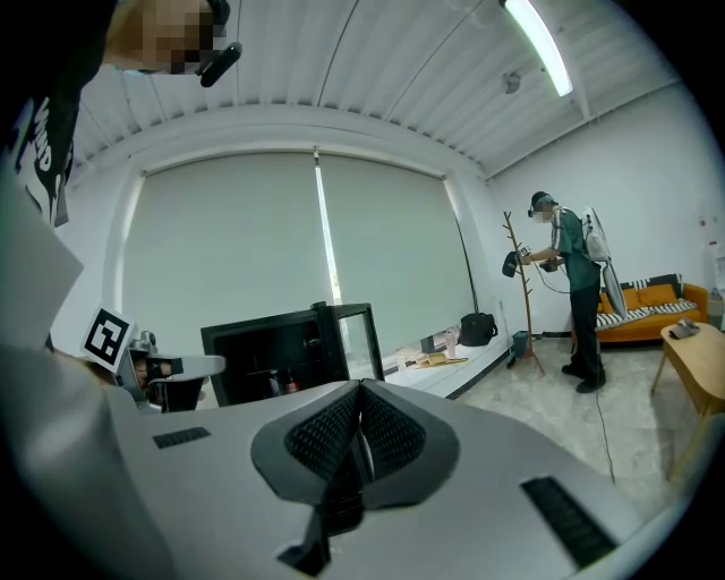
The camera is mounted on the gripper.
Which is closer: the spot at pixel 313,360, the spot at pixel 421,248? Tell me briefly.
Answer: The spot at pixel 313,360 is closer.
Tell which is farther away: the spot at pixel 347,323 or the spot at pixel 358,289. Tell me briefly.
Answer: The spot at pixel 358,289, by depth.
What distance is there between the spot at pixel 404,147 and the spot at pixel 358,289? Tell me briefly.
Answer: approx 1.67 m
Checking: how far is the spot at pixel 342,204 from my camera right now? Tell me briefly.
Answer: Around 1.38 m.
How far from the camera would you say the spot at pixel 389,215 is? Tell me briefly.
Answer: Close to 1.56 m.
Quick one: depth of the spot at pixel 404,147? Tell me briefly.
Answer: Its depth is about 1.54 m.
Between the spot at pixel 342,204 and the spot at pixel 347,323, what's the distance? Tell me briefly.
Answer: About 1.16 m, straight-line.
